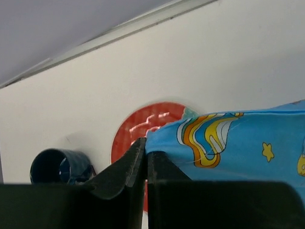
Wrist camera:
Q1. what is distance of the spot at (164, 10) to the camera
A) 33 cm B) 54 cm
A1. B)

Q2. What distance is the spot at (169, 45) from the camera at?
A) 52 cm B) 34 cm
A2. A)

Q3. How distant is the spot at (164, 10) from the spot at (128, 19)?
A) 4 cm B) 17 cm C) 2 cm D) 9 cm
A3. D)

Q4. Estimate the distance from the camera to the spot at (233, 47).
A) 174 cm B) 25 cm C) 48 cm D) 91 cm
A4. C)

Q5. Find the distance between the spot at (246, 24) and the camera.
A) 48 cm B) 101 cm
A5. A)

